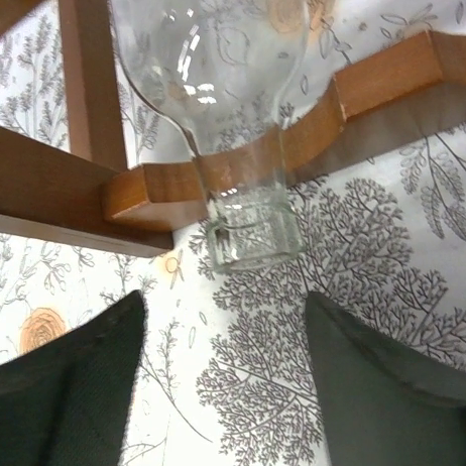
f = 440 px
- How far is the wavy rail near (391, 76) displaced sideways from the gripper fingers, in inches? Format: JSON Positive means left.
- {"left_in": -1.7}
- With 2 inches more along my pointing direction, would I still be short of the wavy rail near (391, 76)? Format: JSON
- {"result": false}
